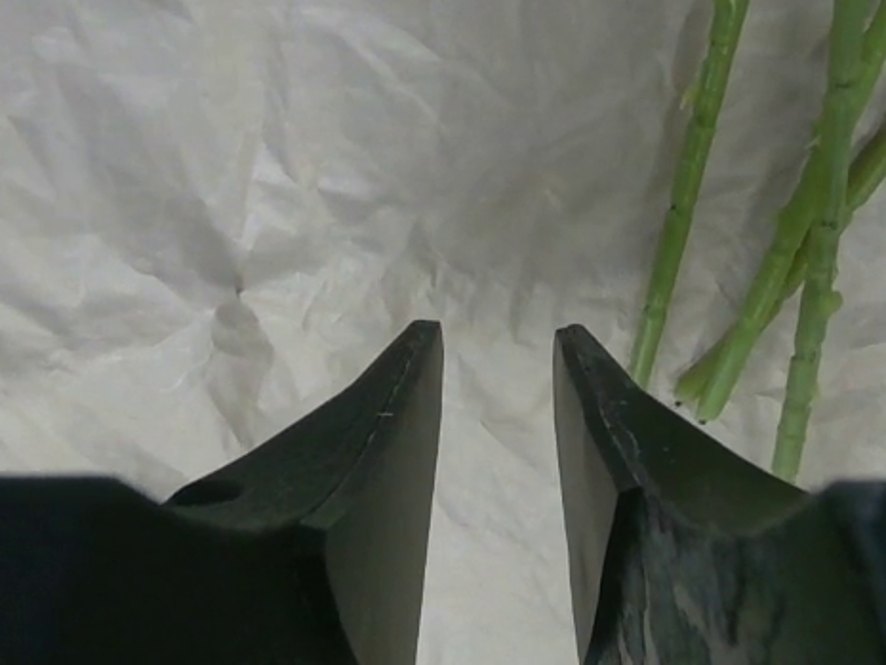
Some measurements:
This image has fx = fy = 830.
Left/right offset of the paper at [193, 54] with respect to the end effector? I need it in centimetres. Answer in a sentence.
The left/right gap between the gripper fingers and the paper at [193, 54] measures 5.7 cm left.
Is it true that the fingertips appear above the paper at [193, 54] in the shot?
No.
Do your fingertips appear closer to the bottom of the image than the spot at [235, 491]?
No.
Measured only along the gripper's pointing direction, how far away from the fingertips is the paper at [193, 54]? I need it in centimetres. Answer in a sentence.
Moving straight along its axis, the tool tip reaches the level of the paper at [193, 54] after 4.3 cm.
